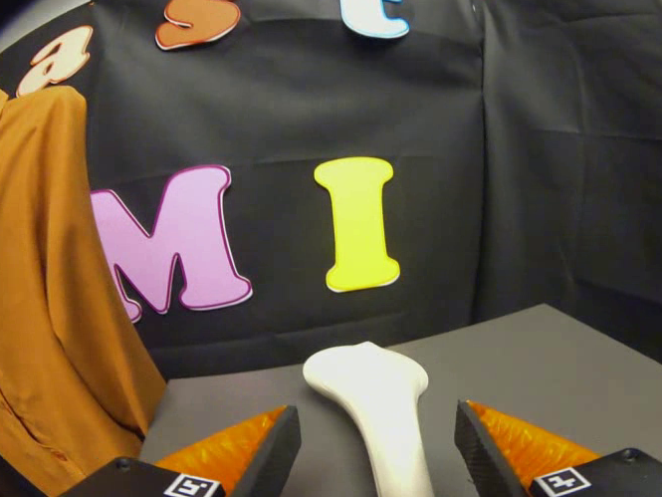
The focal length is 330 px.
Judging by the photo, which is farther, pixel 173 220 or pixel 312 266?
pixel 312 266

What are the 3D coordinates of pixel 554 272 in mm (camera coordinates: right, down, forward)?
(527, 56, 641)

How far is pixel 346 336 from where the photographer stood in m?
0.773

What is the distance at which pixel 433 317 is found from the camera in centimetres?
82.1

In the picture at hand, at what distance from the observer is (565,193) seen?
0.582 m

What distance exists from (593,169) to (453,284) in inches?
19.26

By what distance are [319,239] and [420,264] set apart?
0.261 metres

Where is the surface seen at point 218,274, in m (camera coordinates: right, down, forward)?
(-0.241, 0.059, 0.666)

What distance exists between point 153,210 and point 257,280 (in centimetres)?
28.3

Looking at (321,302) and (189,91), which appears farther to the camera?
(321,302)

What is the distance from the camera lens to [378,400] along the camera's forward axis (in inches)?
8.17

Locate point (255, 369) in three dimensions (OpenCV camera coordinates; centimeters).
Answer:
(-19.4, 33.2, 73.8)

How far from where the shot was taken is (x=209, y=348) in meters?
0.700

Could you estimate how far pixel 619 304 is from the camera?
19.28 inches

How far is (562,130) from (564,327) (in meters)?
0.527

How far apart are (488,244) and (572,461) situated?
0.796m

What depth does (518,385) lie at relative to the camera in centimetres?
24.6

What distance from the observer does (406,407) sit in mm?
198

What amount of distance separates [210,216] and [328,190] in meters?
0.250

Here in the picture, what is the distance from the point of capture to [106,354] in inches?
8.67
